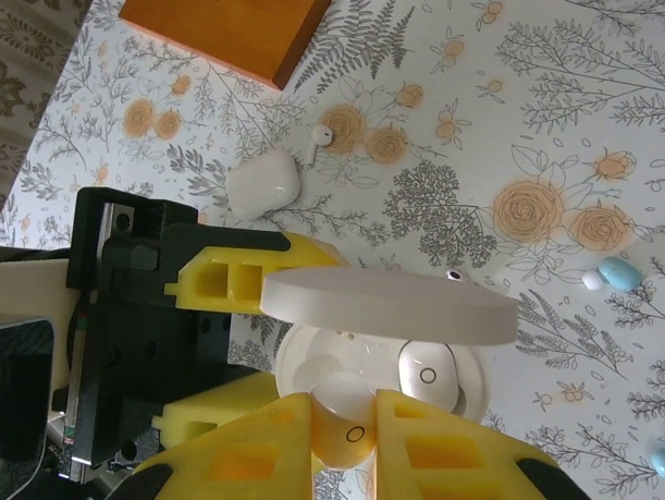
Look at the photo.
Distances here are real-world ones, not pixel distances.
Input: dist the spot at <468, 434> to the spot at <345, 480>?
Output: Approx. 24.6cm
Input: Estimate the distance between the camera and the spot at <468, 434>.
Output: Approx. 7.1cm
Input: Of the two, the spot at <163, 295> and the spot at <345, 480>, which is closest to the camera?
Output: The spot at <163, 295>
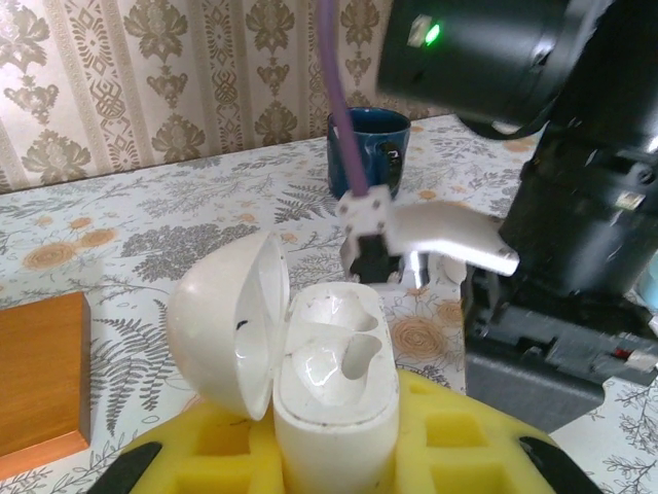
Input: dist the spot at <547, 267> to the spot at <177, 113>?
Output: Approx. 49.1cm
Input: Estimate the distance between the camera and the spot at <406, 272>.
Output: Approx. 18.0cm
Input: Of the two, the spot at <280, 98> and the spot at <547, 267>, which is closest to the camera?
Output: The spot at <547, 267>
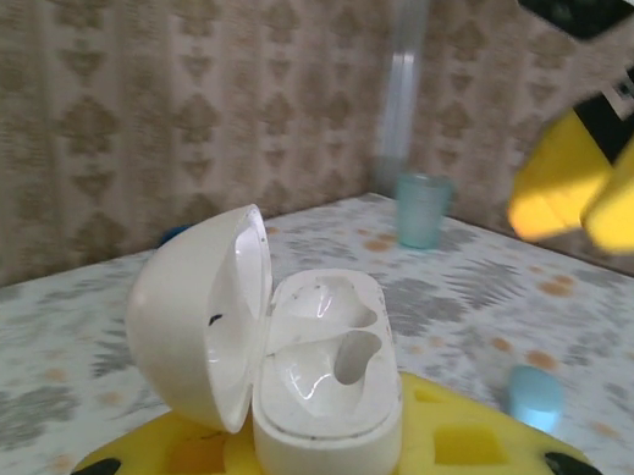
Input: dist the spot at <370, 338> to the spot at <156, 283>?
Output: Approx. 3.2cm
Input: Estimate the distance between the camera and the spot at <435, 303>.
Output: Approx. 54.4cm
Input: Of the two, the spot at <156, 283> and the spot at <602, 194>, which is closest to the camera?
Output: The spot at <156, 283>
